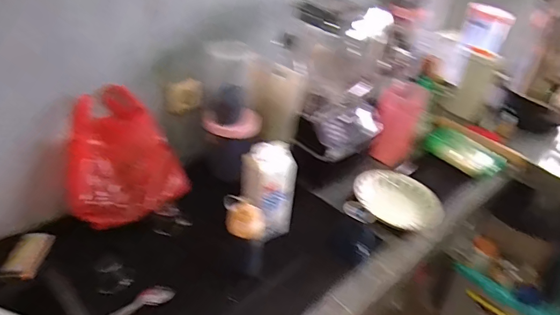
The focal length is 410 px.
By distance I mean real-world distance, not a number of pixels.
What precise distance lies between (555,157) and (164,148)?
139.8 cm

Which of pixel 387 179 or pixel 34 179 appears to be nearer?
pixel 34 179

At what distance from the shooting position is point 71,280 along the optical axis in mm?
914

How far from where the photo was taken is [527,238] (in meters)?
1.883

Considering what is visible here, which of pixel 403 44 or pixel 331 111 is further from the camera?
pixel 403 44

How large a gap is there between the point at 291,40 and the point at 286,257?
20.50 inches

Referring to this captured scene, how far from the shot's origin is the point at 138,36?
96.2cm

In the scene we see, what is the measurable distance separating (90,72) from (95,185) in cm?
26.4

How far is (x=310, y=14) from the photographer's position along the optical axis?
3.230ft

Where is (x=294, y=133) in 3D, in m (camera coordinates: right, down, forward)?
(0.039, -0.067, 1.133)

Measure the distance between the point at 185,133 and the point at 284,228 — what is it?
37.2 centimetres

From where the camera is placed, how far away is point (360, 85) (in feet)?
3.666

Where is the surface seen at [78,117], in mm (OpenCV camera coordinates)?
(-441, -89, 905)

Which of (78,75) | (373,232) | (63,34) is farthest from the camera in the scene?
(373,232)

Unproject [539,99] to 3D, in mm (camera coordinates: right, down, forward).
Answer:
(954, -214, 1516)

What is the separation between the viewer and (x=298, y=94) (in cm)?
109.0

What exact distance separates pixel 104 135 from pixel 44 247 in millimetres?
269

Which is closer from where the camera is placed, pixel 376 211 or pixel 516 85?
pixel 376 211

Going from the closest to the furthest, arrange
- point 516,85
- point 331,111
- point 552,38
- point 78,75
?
point 78,75, point 331,111, point 552,38, point 516,85

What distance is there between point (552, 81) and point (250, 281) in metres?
1.320

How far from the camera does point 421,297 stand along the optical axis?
2.082 m

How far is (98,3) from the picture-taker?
2.613 ft

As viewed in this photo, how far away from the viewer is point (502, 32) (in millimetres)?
1699
